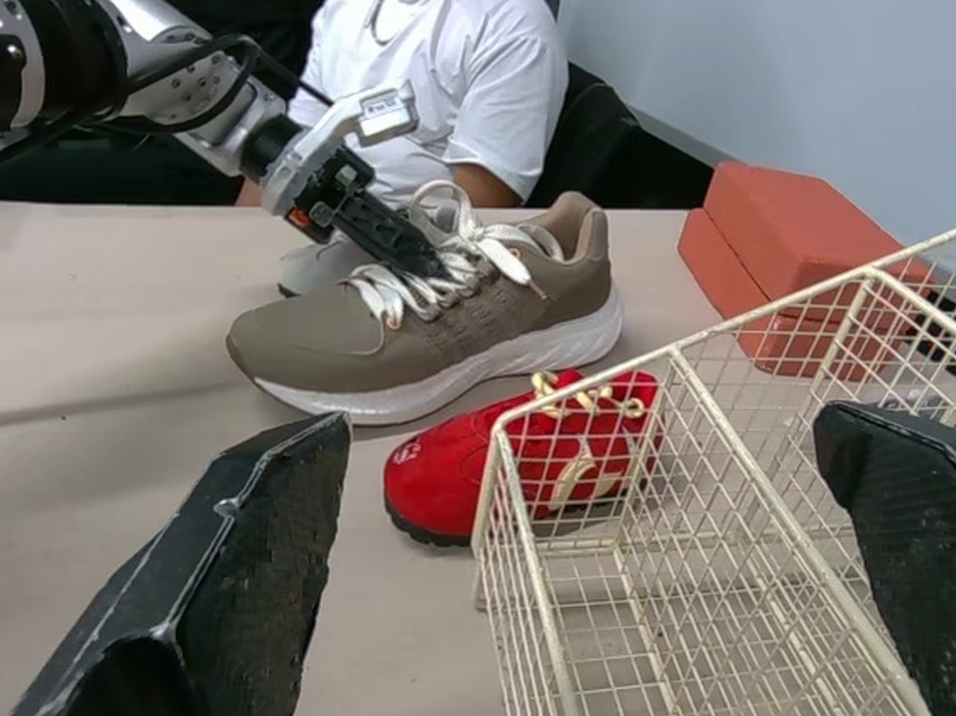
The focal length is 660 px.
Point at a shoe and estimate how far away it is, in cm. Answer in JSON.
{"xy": [384, 347], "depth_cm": 34.8}
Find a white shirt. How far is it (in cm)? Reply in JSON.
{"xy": [477, 44], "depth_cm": 83.7}
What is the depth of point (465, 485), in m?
0.300
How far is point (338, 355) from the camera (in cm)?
34.5
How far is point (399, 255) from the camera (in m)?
0.377
